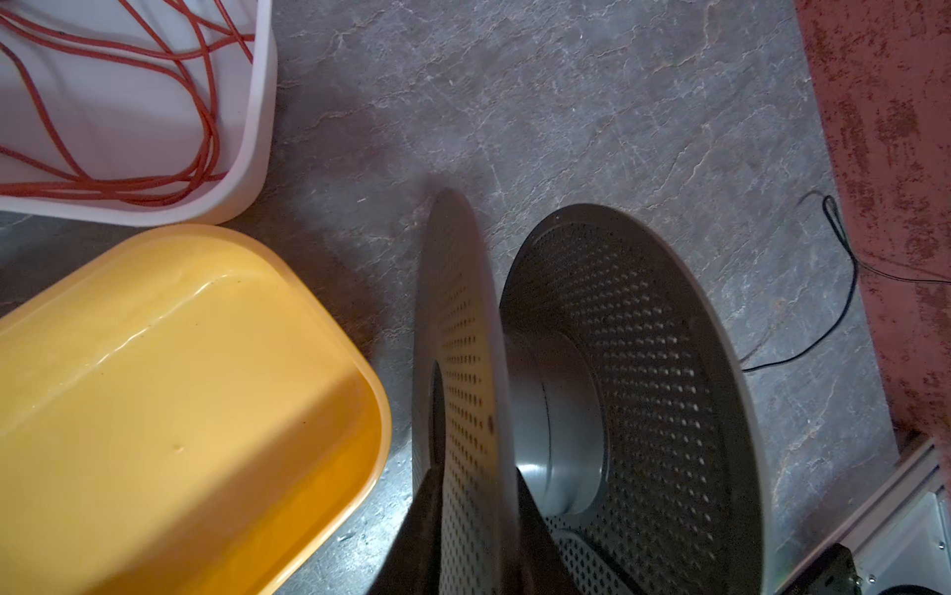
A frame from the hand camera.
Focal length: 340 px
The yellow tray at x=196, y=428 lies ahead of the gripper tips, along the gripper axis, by 9.4 centimeters.
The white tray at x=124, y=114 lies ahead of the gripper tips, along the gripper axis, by 16.6 centimeters.
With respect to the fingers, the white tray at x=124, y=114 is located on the left.
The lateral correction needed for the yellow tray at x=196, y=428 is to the left.
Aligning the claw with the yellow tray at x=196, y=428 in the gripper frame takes 17.2 centimeters left and 7.7 centimeters down.
